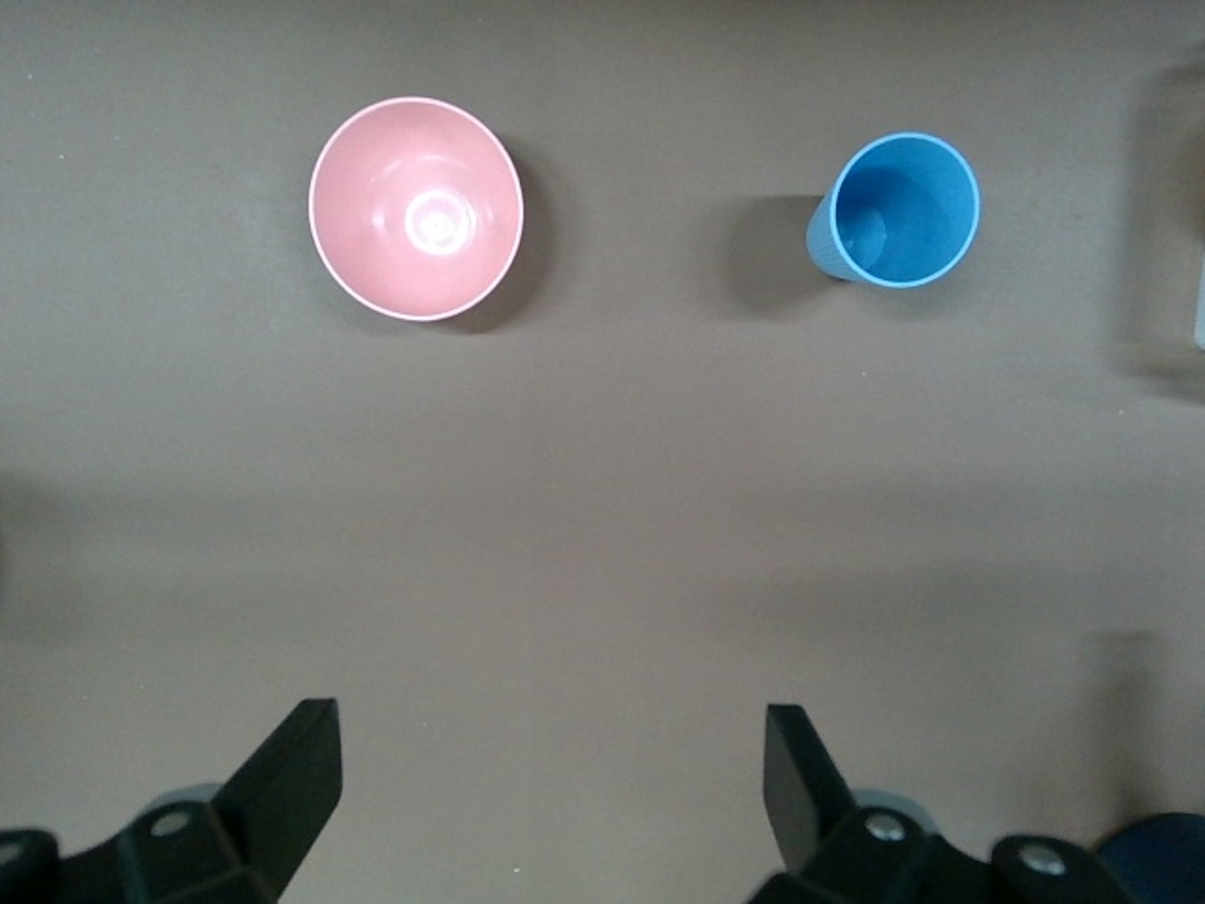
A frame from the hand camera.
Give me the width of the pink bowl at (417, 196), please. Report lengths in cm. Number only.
13.5

